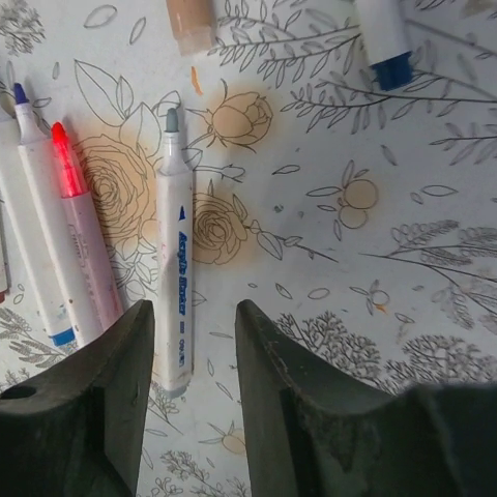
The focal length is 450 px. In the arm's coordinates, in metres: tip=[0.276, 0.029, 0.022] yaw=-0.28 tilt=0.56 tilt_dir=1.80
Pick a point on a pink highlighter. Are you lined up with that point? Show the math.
Pink highlighter: at (83, 222)
Spot straight below the gripper: (210, 281)
Gap right in the picture ≈ -0.046 m
Gap up in the picture ≈ 0.022 m
Picture right, in the arm's axes = (cos(yaw), sin(yaw)) = (cos(-0.28), sin(-0.28)) = (0.961, -0.276)
Picture up, in the arm's axes = (-sin(yaw), cos(yaw)) = (0.276, 0.961)
Move = gap right × picture right + gap up × picture up = -0.046 × (0.961, -0.276) + 0.022 × (0.276, 0.961) = (-0.038, 0.034) m
New position = tip + move = (0.276, 0.029) + (-0.038, 0.034) = (0.238, 0.063) m
Length of the move = √((-0.038)² + 0.034²) = 0.051 m
Lined up (within 0.02 m)? 0.051 ≥ 0.02, so no
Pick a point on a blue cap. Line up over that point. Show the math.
Blue cap: at (393, 71)
Spot straight below the gripper: (210, 281)
Gap right in the picture ≈ 0.052 m
Gap up in the picture ≈ 0.073 m
Picture right, in the arm's axes = (cos(yaw), sin(yaw)) = (cos(-0.28), sin(-0.28)) = (0.961, -0.276)
Picture up, in the arm's axes = (-sin(yaw), cos(yaw)) = (0.276, 0.961)
Move = gap right × picture right + gap up × picture up = 0.052 × (0.961, -0.276) + 0.073 × (0.276, 0.961) = (0.070, 0.056) m
New position = tip + move = (0.276, 0.029) + (0.070, 0.056) = (0.346, 0.085) m
Length of the move = √(0.070² + 0.056²) = 0.090 m
Lined up already (within 0.02 m)? 0.090 ≥ 0.02, so no
